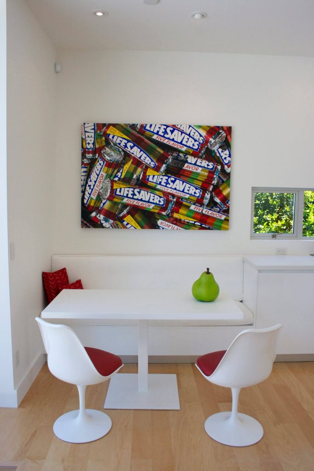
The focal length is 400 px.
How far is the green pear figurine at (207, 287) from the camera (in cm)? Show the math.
Edges: (207, 267), (207, 302)
Actual size ≈ 22.0 cm
Apparent size = 302 − 267 = 35 px
Distance = focal length × actual size / apparent size = 400 × 22.0 / 35 = 251.4 cm
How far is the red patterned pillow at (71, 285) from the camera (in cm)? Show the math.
Edges: (59, 287), (82, 285)
Actual size ≈ 19.1 cm
Apparent size = √((82 − 59)² + (287 − 285)²) = 23 px
Distance = focal length × actual size / apparent size = 400 × 19.1 / 23 = 332.2 cm
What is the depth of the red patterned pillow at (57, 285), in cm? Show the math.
Edges: (48, 272), (48, 304)
Actual size ≈ 26.1 cm
Apparent size = 304 − 272 = 32 px
Distance = focal length × actual size / apparent size = 400 × 26.1 / 32 = 326.2 cm
